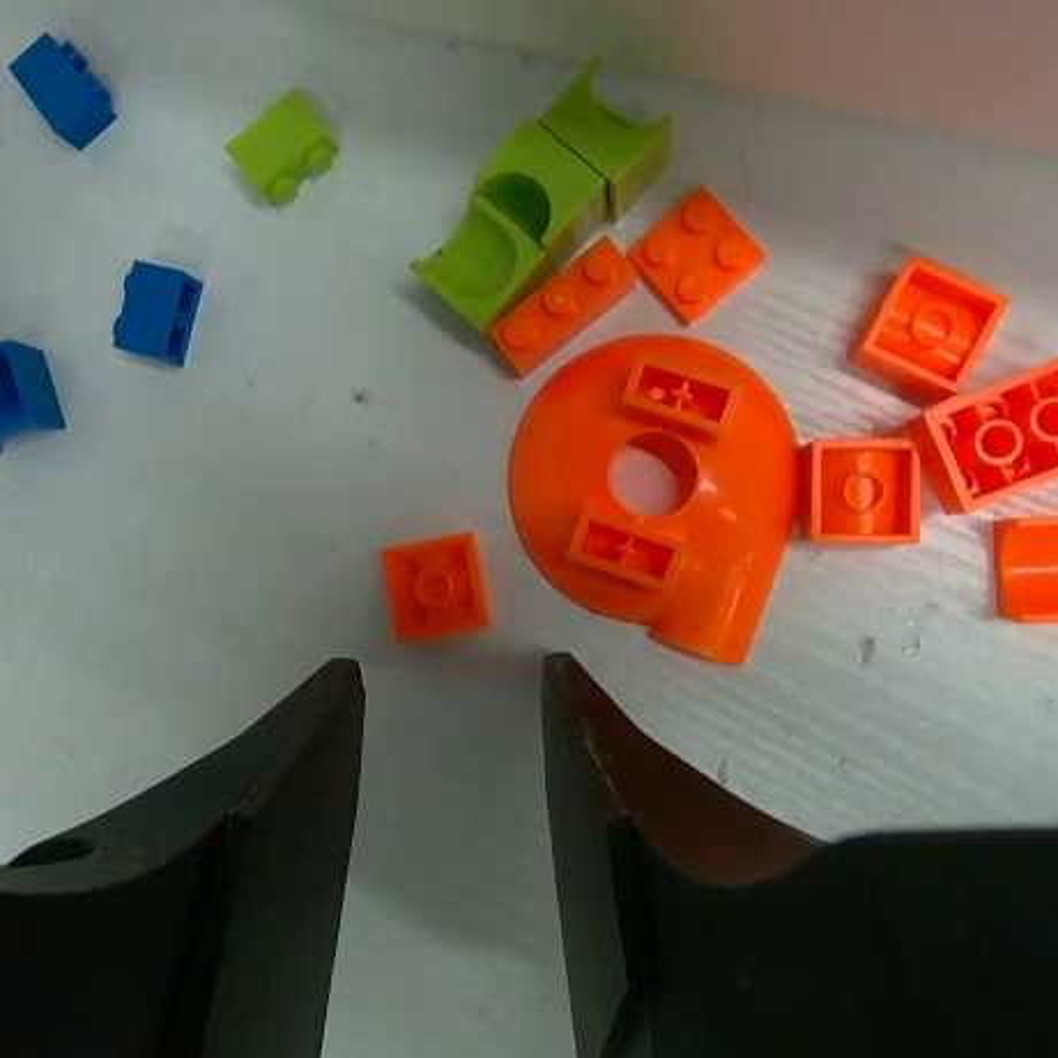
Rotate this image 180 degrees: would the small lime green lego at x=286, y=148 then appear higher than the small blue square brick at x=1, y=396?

No.

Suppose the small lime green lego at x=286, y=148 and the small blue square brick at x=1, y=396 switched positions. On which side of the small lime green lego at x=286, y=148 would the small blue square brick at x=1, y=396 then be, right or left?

Right.

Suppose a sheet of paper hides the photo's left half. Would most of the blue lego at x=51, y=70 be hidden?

Yes.

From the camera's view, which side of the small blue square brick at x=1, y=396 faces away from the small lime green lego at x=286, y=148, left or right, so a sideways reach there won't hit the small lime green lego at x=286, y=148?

Left.

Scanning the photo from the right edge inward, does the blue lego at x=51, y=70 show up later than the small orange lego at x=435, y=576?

Yes.

